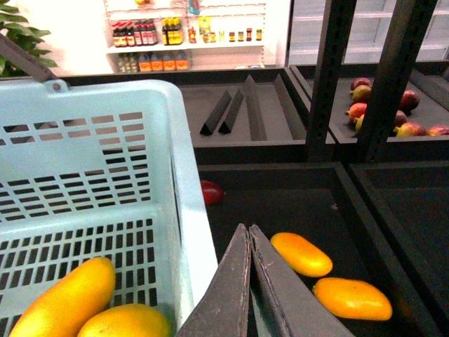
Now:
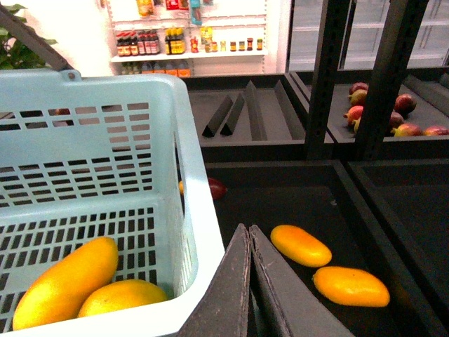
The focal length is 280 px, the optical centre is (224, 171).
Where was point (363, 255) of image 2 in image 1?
[365, 263]
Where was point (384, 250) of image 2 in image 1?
[387, 260]
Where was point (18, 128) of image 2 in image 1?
[3, 143]
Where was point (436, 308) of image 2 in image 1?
[440, 323]
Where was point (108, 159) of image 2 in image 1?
[102, 171]
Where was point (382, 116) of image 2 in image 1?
[386, 117]
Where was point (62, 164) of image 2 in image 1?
[53, 178]
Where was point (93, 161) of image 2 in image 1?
[86, 174]
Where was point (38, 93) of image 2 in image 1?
[20, 107]
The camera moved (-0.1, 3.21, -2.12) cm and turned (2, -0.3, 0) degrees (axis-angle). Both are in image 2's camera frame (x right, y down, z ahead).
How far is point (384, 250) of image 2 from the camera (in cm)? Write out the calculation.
In image 1: (387, 260)
Lens distortion: small
Without the rotation = (387, 260) rotated by (-2, 0.3, 0) degrees = (391, 271)
Shift in y = 271 - 250 = 21 px
Pixels from centre = 271 - 171 = 100 px
Depth = (focal length · move down - pixels from centre · move ahead) / shift = (280 · 3.21 - 100 · (-2.12)) / 21 = (898.8 - (-212)) / 21 = 1110.8 / 21 = 52.9 cm
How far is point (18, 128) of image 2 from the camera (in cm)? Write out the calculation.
In image 1: (3, 143)
Lens distortion: small
Without the rotation = (3, 143) rotated by (-2, 0.3, 0) degrees = (6, 153)
Shift in y = 153 - 128 = 25 px
Pixels from centre = 153 - 171 = -18 px
Depth = (focal length · move down - pixels from centre · move ahead) / shift = (280 · 3.21 - (-18) · (-2.12)) / 25 = (898.8 - 38.16) / 25 = 860.64 / 25 = 34.4 cm
